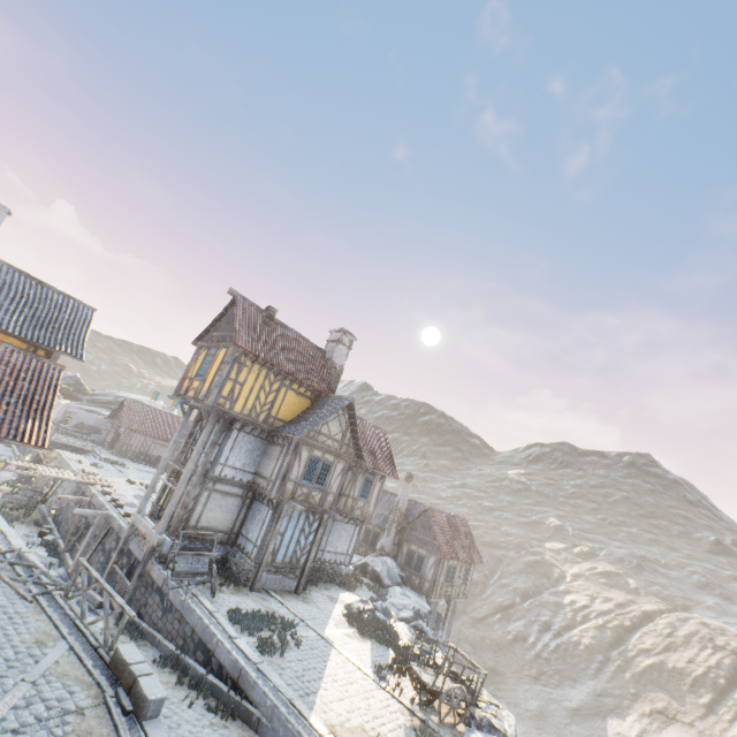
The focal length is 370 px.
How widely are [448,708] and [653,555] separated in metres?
81.8

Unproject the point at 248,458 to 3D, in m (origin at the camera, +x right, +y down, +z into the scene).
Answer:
(-6.21, 4.66, 19.02)

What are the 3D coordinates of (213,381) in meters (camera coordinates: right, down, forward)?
(-7.23, 0.62, 17.20)

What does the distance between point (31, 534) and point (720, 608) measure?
82318mm

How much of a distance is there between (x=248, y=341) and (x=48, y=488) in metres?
21.9

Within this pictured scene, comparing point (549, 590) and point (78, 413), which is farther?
point (549, 590)

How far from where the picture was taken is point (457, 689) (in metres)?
12.6

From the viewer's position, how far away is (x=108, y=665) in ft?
28.9

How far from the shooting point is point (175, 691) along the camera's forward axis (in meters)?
10.9

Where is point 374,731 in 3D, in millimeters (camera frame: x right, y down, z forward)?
(173, 9944, 10086)

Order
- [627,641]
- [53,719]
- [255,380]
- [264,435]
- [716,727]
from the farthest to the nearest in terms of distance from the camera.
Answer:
[627,641]
[716,727]
[264,435]
[255,380]
[53,719]

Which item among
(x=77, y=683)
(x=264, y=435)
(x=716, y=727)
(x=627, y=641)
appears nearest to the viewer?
(x=77, y=683)

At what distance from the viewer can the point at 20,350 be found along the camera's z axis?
14609 millimetres

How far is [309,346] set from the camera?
23078 mm

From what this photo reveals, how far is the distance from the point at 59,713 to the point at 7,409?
418 inches

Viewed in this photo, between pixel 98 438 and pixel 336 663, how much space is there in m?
43.1

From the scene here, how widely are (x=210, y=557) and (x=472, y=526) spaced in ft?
212

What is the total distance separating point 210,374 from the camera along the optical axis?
698 inches

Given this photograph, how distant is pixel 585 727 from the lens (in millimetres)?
33000

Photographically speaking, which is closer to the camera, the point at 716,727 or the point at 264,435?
the point at 264,435

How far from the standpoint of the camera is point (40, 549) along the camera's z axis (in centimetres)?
2072

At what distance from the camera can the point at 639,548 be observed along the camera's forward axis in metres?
73.0

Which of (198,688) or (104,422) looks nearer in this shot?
(198,688)
